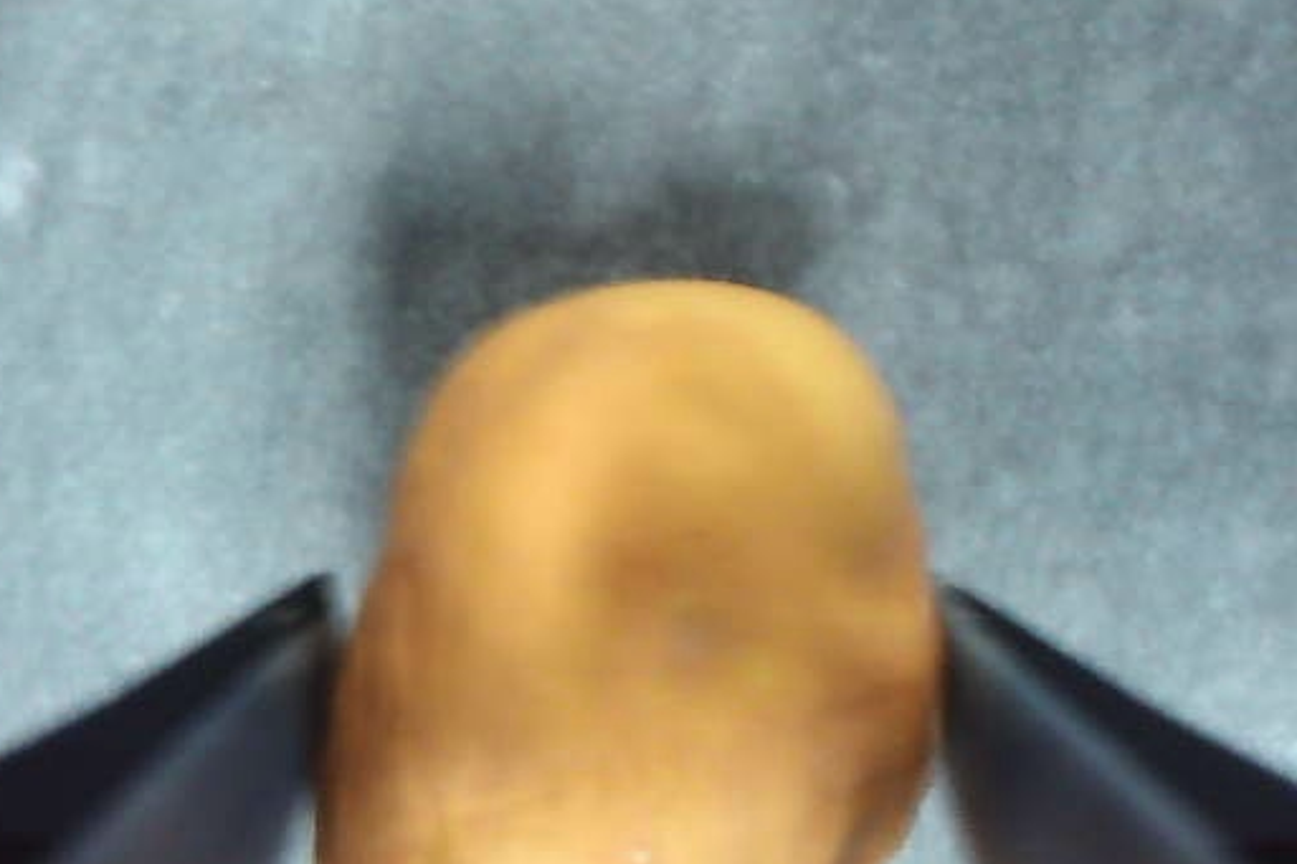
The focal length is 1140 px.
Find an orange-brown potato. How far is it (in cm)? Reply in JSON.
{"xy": [642, 662], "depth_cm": 9.0}
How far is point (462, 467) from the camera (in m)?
0.101
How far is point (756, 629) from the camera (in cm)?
9.3
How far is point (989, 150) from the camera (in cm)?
14.7
